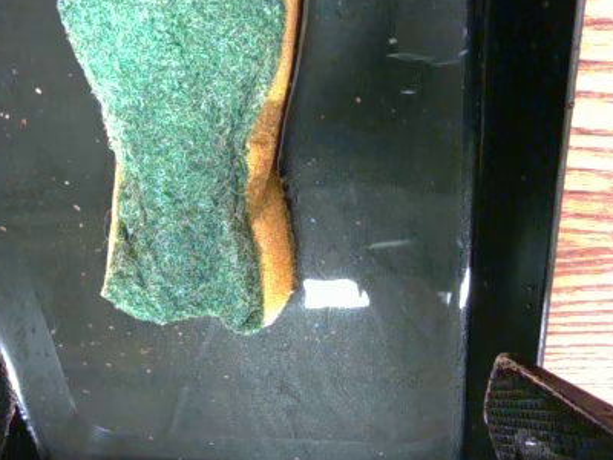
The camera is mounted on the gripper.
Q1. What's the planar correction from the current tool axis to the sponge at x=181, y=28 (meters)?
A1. left by 0.014 / up by 0.060

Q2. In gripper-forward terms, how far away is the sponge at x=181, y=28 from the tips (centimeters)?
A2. 4.0

